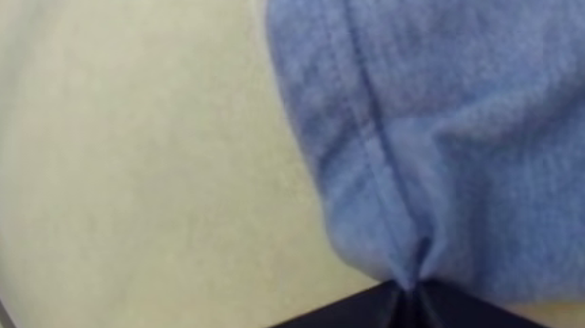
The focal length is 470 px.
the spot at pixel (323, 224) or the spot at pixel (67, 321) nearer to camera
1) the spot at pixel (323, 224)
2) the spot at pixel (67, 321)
1
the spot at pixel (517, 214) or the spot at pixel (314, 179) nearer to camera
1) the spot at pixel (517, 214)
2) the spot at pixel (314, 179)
1
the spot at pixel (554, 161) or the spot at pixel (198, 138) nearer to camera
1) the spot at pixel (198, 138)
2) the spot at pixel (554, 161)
2
